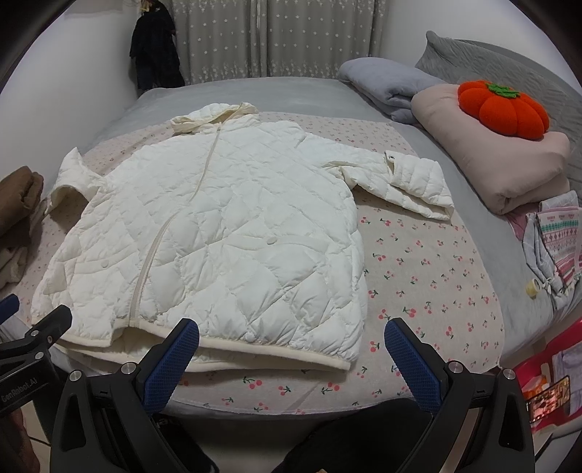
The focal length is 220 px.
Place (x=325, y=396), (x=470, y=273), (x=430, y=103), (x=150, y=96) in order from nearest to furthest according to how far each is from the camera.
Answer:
(x=325, y=396) → (x=470, y=273) → (x=430, y=103) → (x=150, y=96)

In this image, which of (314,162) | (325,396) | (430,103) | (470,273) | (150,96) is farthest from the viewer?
(150,96)

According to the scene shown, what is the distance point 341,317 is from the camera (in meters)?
0.21

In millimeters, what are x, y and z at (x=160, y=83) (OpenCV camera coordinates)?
(-1386, -1810, 1548)

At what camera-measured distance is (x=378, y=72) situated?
0.73 m

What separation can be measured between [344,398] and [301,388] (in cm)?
4.2

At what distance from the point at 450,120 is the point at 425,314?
2.056 feet

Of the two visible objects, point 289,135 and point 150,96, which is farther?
point 150,96

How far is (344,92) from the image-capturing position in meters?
0.91

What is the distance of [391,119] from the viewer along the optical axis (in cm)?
69.9

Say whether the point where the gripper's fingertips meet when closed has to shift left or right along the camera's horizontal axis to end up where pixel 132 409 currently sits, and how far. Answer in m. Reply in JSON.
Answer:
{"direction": "left", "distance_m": 0.048}

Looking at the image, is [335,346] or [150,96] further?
[150,96]

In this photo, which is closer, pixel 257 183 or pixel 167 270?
pixel 167 270

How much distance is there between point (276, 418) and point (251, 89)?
1.20 m

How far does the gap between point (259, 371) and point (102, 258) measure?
0.27 m

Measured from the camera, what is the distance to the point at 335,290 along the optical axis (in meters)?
0.23

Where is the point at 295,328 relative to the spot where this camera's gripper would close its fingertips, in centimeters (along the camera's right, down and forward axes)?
(0.2, 3.0, 6.6)

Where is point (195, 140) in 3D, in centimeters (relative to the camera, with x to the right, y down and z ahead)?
(-22.1, -26.2, 43.6)

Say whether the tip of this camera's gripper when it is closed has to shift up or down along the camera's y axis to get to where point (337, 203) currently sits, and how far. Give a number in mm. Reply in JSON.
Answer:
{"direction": "up", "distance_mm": 108}

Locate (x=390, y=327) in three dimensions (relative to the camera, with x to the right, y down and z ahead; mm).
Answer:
(50, 37, 101)

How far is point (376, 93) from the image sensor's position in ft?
2.32

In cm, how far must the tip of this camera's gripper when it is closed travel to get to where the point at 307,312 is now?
8.1

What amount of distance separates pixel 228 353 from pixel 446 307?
25.8cm

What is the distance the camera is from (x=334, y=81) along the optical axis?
1.12m

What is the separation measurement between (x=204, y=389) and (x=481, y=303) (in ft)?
1.20

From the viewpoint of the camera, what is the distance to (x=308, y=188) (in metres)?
0.32

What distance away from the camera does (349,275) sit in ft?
0.81
